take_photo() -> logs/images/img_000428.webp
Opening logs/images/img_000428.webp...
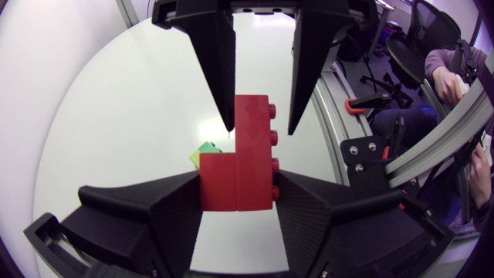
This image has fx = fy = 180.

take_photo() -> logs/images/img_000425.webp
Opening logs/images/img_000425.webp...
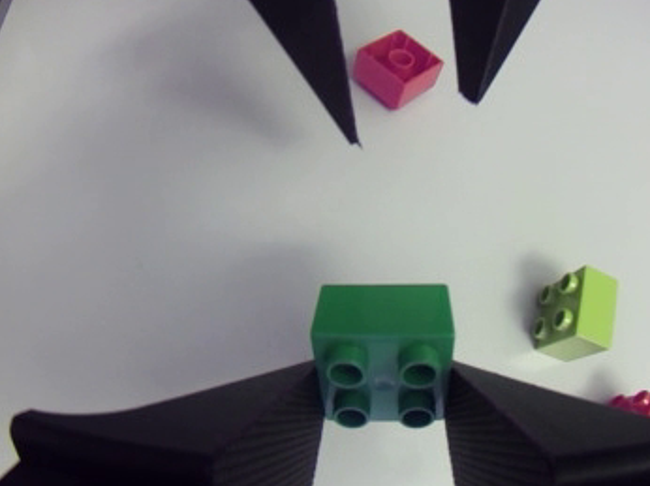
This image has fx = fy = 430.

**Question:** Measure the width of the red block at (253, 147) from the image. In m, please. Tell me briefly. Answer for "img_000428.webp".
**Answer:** Just about 0.017 m.

